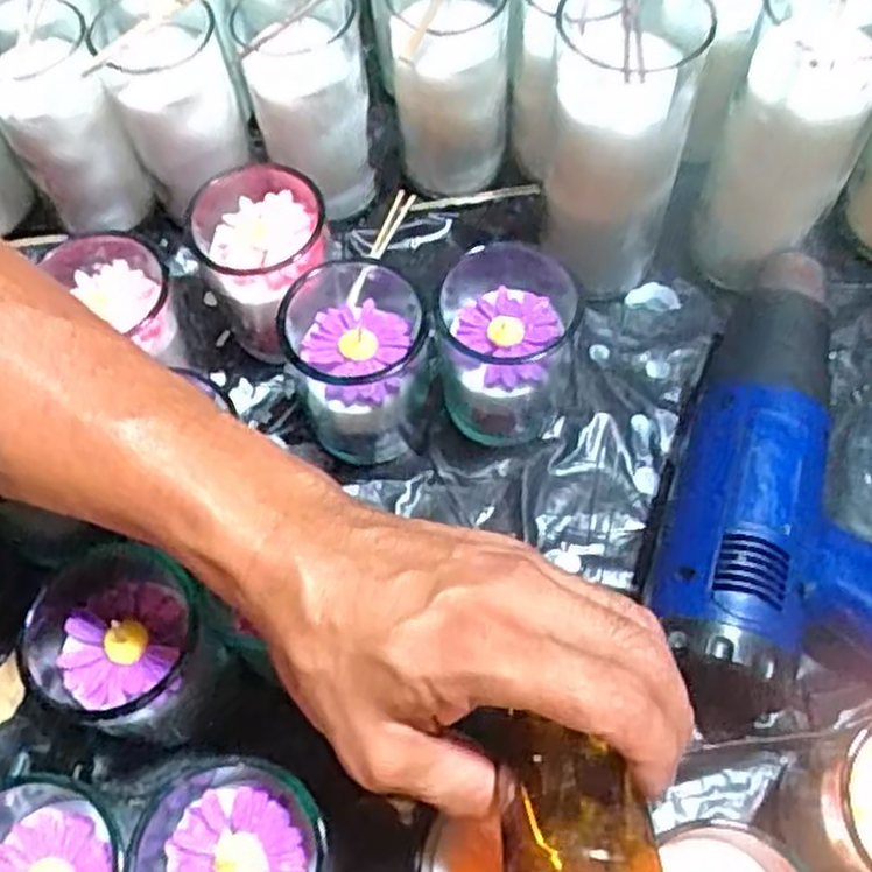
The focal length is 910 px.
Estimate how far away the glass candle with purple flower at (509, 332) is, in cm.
48.2
